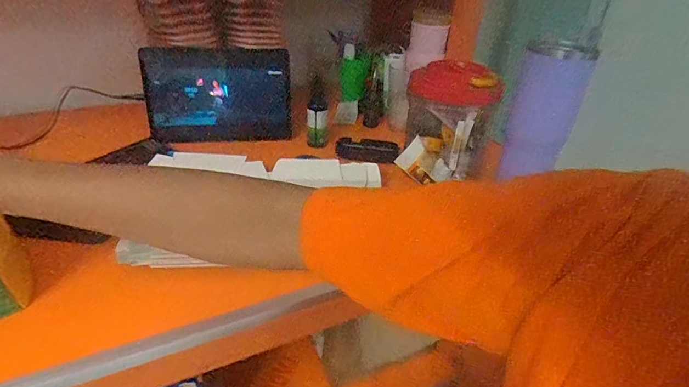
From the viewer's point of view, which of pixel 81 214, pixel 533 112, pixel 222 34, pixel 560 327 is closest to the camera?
pixel 560 327

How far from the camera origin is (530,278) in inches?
9.16

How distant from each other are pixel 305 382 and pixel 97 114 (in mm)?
751

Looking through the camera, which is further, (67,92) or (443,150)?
(67,92)

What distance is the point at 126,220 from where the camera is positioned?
33.5 cm

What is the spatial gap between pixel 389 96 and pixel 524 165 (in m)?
0.35

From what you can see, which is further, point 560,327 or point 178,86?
point 178,86

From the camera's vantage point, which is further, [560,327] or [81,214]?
[81,214]

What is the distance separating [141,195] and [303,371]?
0.79 meters

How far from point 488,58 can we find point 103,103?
0.66 m

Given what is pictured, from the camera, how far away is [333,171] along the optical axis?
60.2 cm

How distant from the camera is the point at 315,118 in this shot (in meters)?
0.71

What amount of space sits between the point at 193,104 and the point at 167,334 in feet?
1.51

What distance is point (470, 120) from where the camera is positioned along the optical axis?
55.1cm

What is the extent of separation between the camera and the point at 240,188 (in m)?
0.34

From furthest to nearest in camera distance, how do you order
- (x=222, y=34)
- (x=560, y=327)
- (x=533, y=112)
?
(x=222, y=34) > (x=533, y=112) > (x=560, y=327)

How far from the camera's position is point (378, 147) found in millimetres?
709

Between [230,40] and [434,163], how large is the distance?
40.4 cm

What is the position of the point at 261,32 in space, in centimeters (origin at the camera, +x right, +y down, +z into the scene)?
(-14.9, -28.9, 71.5)

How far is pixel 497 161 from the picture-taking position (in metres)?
0.62

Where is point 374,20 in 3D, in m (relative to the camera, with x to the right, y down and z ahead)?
(0.057, -0.329, 0.758)

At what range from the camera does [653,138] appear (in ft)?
1.91

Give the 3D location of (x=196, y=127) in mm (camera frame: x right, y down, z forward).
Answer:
(-277, -123, 745)
